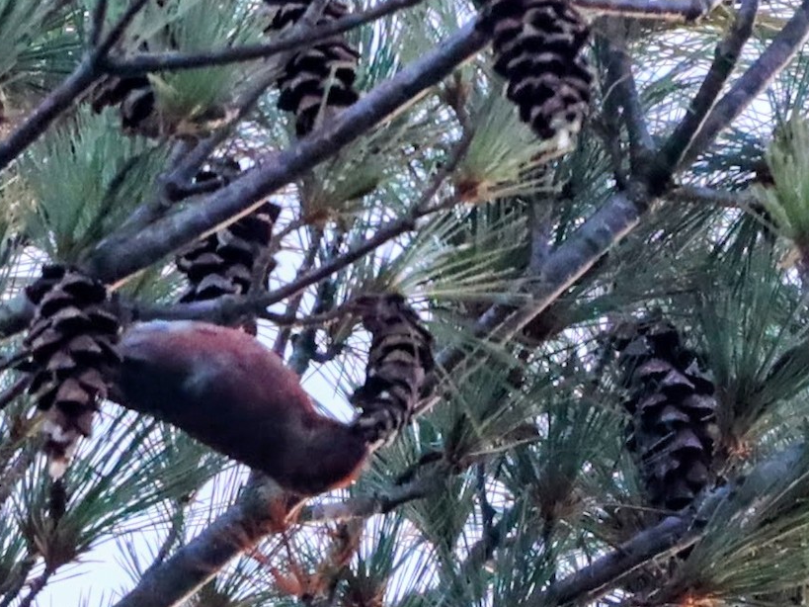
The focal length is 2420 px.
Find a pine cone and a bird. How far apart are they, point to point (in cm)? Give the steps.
Pine cone: pixel (70, 355), depth: about 121.2 cm
Bird: pixel (237, 403), depth: about 130.7 cm
Offset in the image plane: about 8.7 cm
Depth offset = 130.7 - 121.2 = 9.5 cm
Straight-line distance = sqrt(offset in the image plane^2 + depth offset^2) = sqrt(8.7^2 + 9.5^2) = 12.9 cm
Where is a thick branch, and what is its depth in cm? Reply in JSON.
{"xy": [282, 166], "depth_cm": 129.4}
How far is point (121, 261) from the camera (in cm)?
130.7
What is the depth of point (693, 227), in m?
1.748
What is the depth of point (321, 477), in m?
1.342
